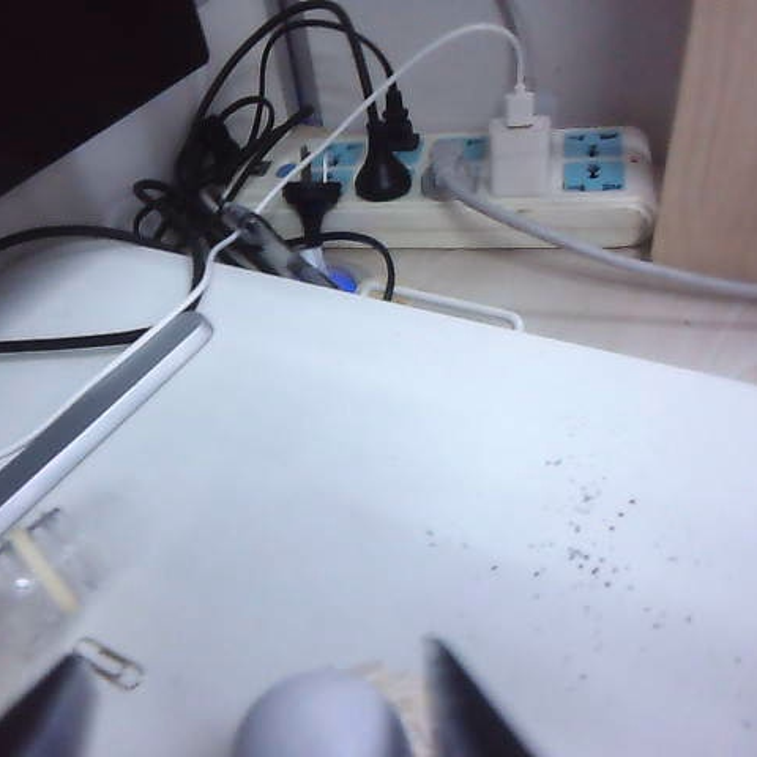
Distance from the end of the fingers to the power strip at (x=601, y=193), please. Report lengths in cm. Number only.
39.4

